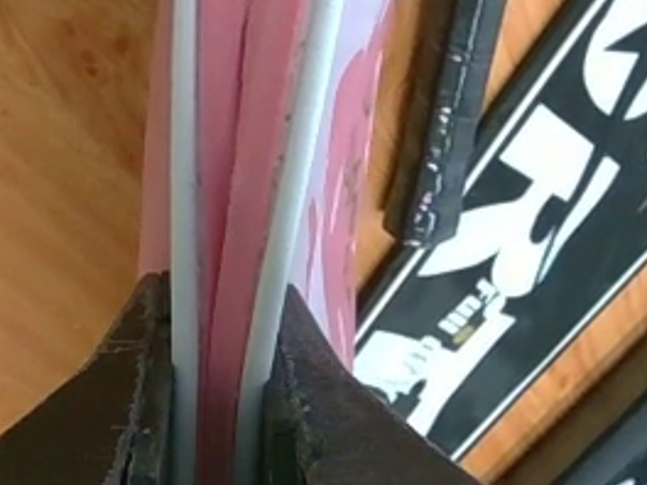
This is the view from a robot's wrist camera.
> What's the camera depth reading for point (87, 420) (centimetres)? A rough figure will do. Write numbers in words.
Nine centimetres
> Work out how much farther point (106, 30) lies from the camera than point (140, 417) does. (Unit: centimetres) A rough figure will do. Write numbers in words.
Twenty centimetres
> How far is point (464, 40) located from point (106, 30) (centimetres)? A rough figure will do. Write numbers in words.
Thirteen centimetres
